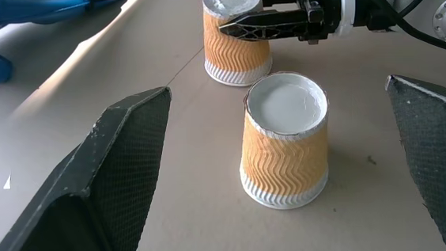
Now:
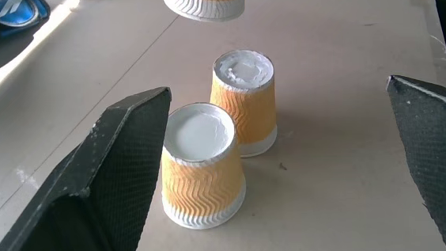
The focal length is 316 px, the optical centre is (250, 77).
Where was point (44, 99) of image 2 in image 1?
[129, 66]
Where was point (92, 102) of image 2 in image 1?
[172, 72]
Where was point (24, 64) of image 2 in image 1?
[112, 33]
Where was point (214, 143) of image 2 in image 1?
[304, 116]
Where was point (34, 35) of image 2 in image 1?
[121, 7]
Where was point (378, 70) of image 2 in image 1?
out of view
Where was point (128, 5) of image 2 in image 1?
out of view
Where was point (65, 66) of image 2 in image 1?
[148, 36]
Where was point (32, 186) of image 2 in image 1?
hidden
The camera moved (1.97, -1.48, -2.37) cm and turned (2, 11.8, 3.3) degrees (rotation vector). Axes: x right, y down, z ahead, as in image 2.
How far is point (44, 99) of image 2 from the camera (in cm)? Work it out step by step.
Same point in image 1: (129, 66)
Lens distortion: small
Without the rotation = (129, 66) rotated by (-2, -11.8, -3.3) degrees = (47, 86)
Disparity in y = 86 - 99 = -13 px
Pixels from centre = 86 - 77 = 9 px
Depth = (focal length * move down - pixels from centre * move ahead) / disparity = (316 * (-1.48) - 9 * (-2.37)) / (-13) = (-467.68 - (-21.33)) / (-13) = -446.35 / (-13) = 34.3 cm
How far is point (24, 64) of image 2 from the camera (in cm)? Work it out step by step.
Same point in image 1: (112, 33)
Lens distortion: small
Without the rotation = (112, 33) rotated by (-2, -11.8, -3.3) degrees = (24, 50)
Disparity in y = 50 - 64 = -14 px
Pixels from centre = 50 - 77 = -27 px
Depth = (focal length * move down - pixels from centre * move ahead) / disparity = (316 * (-1.48) - (-27) * (-2.37)) / (-14) = (-467.68 - 63.99) / (-14) = -531.67 / (-14) = 38.0 cm
